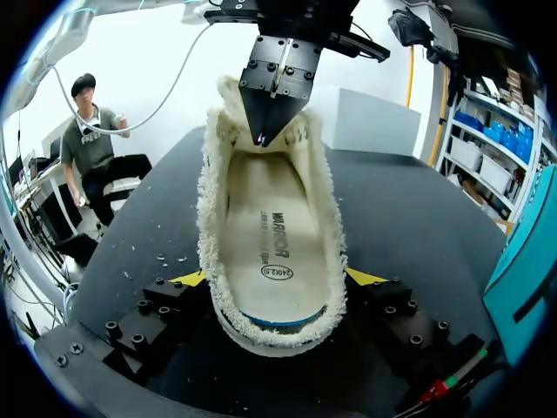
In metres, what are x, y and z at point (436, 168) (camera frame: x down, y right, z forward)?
(-0.465, 1.892, 1.587)

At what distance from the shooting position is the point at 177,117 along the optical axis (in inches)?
49.59

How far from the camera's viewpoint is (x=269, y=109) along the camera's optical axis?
103 mm

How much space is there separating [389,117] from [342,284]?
0.45 metres

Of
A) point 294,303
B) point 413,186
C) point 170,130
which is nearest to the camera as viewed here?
point 294,303

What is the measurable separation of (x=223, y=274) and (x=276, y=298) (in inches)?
1.10

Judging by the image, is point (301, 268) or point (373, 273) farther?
point (373, 273)

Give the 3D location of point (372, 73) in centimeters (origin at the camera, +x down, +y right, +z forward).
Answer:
(-131.9, 91.9, 128.9)

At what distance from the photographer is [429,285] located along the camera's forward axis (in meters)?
0.11

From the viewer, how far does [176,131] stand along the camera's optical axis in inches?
52.42

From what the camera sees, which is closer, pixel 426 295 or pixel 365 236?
pixel 426 295

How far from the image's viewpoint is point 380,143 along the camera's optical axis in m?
0.40

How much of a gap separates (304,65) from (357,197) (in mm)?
174

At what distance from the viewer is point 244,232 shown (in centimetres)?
12.6

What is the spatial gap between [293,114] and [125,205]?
0.24 meters

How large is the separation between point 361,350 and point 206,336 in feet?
0.31

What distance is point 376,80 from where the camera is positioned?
133.3 cm

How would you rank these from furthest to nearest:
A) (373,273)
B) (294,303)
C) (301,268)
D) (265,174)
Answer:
(265,174) > (373,273) > (301,268) > (294,303)

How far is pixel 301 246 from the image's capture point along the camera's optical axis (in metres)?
0.12

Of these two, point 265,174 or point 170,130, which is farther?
point 170,130

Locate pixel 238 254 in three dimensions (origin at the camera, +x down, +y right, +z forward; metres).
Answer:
(0.029, -0.025, 0.107)

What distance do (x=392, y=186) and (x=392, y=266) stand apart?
0.574 feet

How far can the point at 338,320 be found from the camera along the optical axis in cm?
6.6
